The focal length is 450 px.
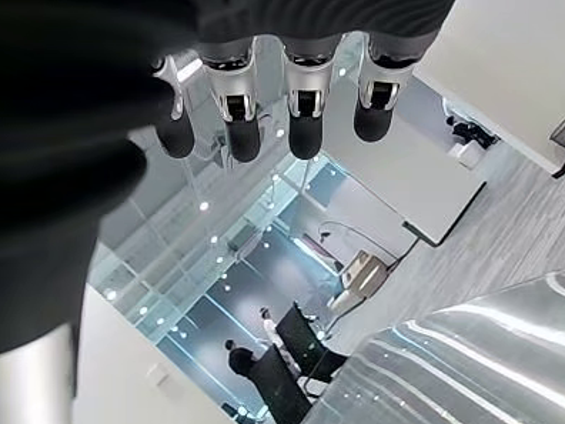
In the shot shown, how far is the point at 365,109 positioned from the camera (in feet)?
0.524

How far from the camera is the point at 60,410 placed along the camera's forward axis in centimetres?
6.7

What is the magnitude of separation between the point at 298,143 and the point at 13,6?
143 mm

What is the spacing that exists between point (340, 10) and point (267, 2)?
0.013 meters

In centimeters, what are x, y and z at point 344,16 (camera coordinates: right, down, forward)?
(1.1, -3.3, 7.5)

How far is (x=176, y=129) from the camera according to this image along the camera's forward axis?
20.9 centimetres

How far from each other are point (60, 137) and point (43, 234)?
0.44 inches

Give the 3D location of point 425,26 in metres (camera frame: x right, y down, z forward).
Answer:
(0.027, -0.035, 0.083)

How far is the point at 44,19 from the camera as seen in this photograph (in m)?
0.042

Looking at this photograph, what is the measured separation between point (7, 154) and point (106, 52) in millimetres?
14

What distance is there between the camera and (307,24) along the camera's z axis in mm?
76

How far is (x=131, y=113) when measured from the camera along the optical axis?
0.054m

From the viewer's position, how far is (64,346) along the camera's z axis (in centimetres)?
6.4

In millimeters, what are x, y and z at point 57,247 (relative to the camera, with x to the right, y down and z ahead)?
(-26, 4, 54)

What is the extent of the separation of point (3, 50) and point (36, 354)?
0.038 meters

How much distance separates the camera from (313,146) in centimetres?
18.1

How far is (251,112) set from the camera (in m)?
0.171
